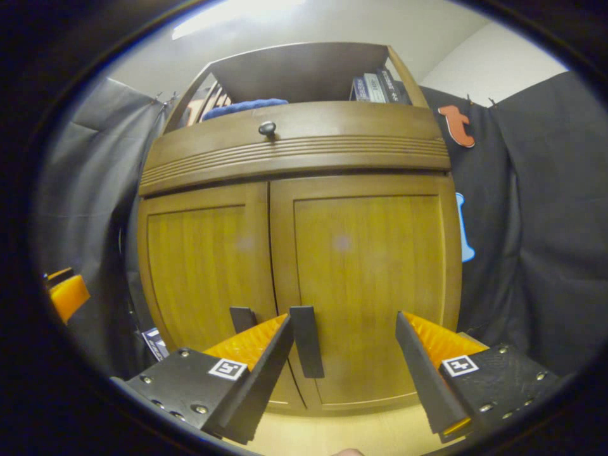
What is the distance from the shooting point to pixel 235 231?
278 millimetres

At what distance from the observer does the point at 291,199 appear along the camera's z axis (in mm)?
272

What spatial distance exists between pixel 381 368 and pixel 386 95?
2.205 feet

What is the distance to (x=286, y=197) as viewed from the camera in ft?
0.899

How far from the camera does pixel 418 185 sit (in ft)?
0.826

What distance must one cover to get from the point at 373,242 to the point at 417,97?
0.373m

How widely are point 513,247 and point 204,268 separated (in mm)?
1122

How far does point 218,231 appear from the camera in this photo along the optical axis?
0.282 meters

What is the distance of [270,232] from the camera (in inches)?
10.74

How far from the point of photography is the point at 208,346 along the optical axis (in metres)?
0.274

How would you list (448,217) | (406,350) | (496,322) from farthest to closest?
(496,322), (448,217), (406,350)

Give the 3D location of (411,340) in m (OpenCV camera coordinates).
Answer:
(0.065, 0.083, 0.098)

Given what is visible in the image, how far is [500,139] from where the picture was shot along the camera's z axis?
1.985 feet

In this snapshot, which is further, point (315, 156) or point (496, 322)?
point (496, 322)

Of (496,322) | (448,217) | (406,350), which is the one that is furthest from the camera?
(496,322)

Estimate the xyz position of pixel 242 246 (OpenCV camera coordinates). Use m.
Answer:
(-0.087, 0.029, 0.275)

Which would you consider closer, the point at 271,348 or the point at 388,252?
the point at 271,348

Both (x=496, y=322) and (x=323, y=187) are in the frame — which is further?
(x=496, y=322)

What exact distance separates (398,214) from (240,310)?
25.5 centimetres

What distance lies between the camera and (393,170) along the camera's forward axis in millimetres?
265

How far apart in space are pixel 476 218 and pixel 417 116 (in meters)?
0.622

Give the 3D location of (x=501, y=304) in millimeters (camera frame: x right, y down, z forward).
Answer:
(889, 410, 532)

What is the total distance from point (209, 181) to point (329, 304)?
0.889 feet
